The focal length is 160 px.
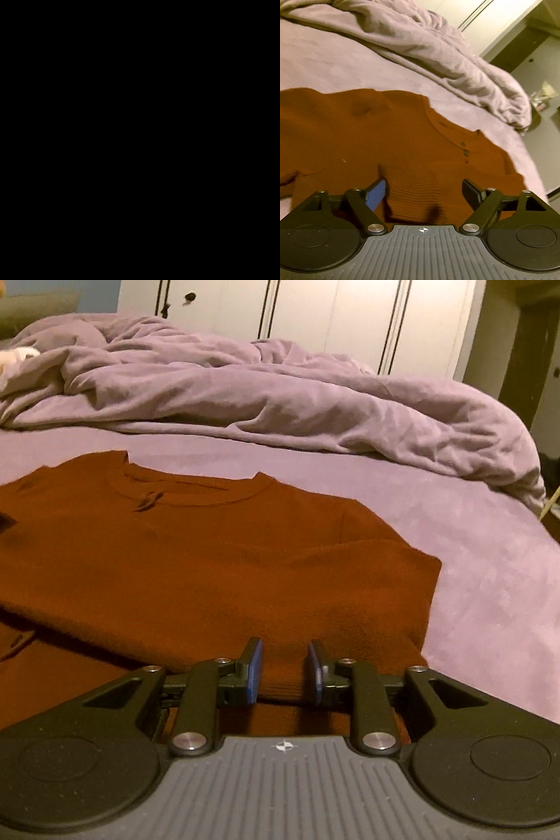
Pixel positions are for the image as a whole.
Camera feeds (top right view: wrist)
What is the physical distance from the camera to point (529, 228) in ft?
0.164

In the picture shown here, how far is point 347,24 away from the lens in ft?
1.057

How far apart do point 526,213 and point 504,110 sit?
700mm

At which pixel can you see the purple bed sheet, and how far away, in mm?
(314, 64), 217 mm

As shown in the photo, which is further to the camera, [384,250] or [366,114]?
[366,114]

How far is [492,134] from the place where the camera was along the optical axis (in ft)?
1.573

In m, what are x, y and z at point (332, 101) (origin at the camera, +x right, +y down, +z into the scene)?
(-0.122, -0.054, 0.198)

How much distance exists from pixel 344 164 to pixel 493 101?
1.987ft

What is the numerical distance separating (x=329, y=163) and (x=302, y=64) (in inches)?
7.90

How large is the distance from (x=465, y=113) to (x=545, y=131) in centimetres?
202.2

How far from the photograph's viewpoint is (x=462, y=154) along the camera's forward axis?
0.293m

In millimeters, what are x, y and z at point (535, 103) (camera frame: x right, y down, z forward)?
(1508, -488, 1682)

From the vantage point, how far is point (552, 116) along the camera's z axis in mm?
1661

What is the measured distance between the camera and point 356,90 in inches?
9.18

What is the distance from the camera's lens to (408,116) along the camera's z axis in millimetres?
264

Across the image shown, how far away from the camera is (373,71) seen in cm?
30.8

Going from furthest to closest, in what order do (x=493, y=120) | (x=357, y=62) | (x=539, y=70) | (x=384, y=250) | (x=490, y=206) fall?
(x=539, y=70)
(x=493, y=120)
(x=357, y=62)
(x=490, y=206)
(x=384, y=250)

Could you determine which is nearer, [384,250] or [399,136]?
[384,250]
